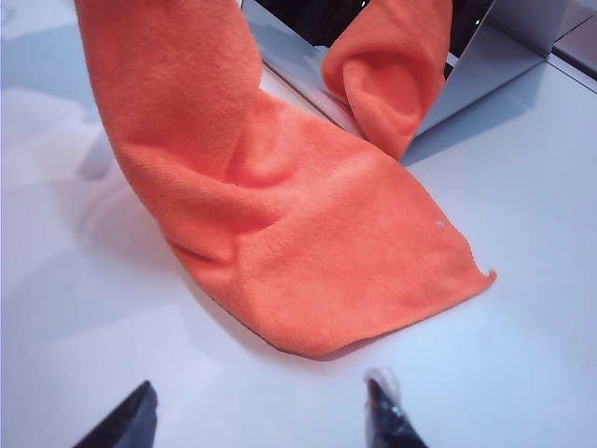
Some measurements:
Q: Distance of the cloth at (280, 225) from the lens?
A: ~9.7 inches
Q: Seen from the camera, which is farther off, the surface at (269, 402) or the surface at (132, 20)?
A: the surface at (269, 402)
Q: quick q: the surface at (535, 304) under 7 inches from the cam? True or false?
A: false
